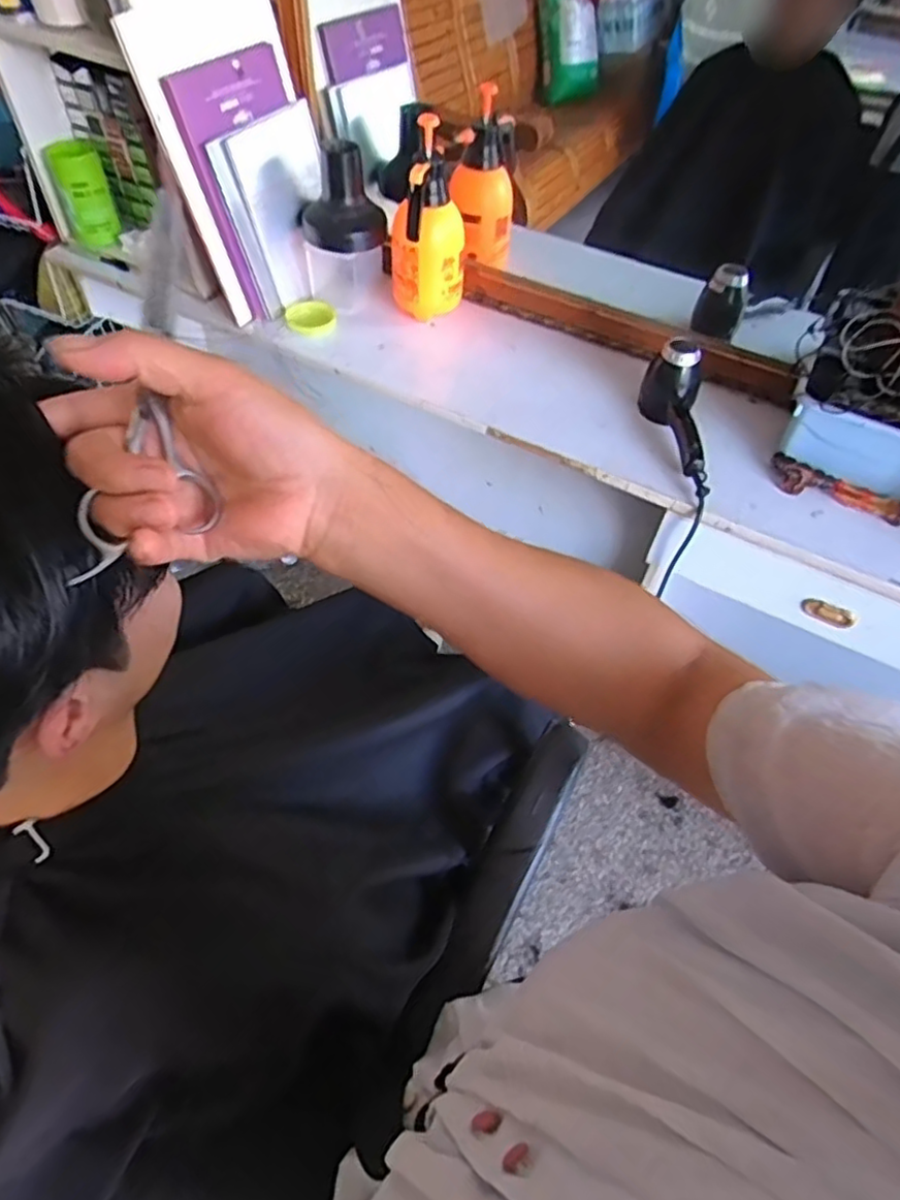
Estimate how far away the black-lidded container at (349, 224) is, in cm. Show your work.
Opposite edges: (331, 140), (356, 308)
True size ≈ 31.0 cm
Size in pixels = √((356 - 331)² + (308 - 140)²) = 170 px
Focal length ≈ 660 px
Distance from the camera = focal length × true size / size in pixels = 660 × 31.0 / 170 = 120.4 cm
